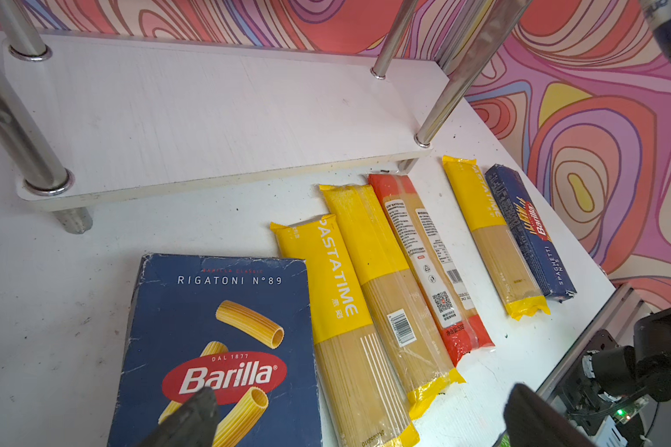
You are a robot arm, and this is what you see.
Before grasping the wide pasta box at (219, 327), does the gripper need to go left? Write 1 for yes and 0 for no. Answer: 1
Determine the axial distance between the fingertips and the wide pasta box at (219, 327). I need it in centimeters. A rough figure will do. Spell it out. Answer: Thirteen centimetres.
